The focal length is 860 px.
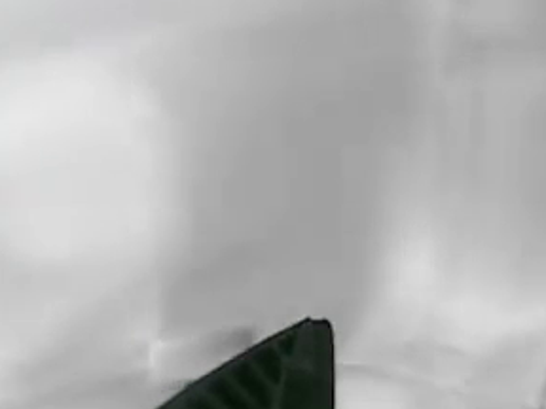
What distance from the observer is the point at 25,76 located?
149mm

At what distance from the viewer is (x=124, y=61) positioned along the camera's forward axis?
5.69 inches

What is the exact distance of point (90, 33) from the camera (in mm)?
144

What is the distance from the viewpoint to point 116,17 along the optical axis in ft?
0.47
